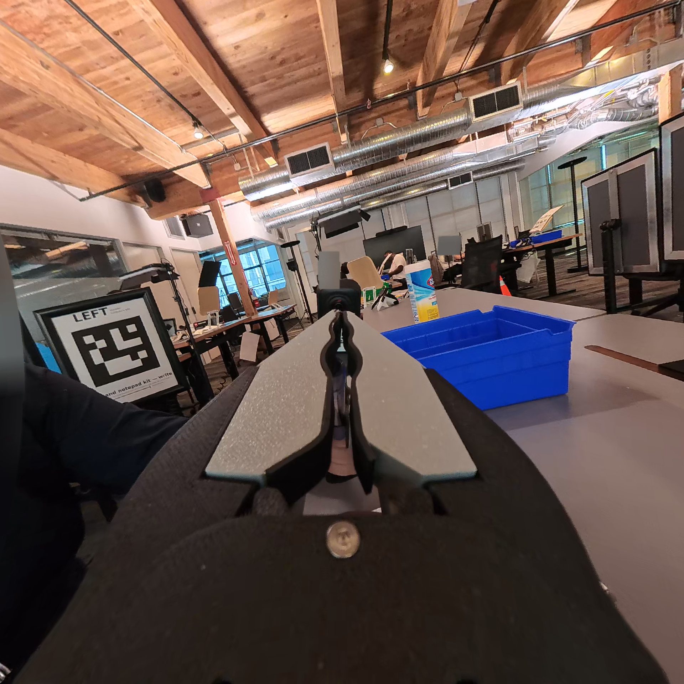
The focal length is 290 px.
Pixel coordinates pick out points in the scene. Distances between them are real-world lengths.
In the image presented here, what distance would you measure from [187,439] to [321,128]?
17.706ft

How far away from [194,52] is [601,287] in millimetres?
5212

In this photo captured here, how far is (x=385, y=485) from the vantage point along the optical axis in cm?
7.2

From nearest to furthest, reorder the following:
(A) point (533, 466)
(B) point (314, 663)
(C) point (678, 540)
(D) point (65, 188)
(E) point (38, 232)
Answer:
(B) point (314, 663) → (A) point (533, 466) → (C) point (678, 540) → (E) point (38, 232) → (D) point (65, 188)

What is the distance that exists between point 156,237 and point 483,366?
5.970 meters

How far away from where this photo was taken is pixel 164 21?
210.6 centimetres

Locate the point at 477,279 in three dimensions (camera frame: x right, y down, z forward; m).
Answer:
(1.102, -0.513, 2.340)

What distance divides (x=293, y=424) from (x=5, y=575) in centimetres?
42.9

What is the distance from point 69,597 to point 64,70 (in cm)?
413.4

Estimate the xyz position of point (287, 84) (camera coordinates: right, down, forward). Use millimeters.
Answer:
(-655, -3098, 3458)

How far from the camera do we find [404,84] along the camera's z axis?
13.045 ft

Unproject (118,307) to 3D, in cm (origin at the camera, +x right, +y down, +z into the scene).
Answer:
(-59.3, -9.0, 76.0)

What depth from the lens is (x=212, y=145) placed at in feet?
13.604

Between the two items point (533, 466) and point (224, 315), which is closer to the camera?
point (533, 466)

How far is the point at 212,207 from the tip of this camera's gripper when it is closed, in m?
5.612

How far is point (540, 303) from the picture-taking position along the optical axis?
0.892 metres

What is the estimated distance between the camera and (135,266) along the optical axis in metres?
4.460

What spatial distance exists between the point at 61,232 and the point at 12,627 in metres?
4.703

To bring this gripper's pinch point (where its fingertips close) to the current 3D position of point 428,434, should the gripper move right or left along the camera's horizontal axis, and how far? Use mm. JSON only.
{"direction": "right", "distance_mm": 22}

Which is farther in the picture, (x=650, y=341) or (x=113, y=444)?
(x=650, y=341)

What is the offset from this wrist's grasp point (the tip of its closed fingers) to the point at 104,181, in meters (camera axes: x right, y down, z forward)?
(-3.343, -2.249, 3.895)

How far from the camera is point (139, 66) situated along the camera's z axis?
2.661 metres

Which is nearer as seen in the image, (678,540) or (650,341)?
(678,540)

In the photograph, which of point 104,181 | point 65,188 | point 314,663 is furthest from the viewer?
point 104,181

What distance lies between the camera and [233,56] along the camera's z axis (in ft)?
9.552

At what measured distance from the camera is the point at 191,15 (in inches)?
95.95

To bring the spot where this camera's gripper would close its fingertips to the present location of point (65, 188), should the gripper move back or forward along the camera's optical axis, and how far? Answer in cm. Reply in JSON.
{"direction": "forward", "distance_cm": 347.1}
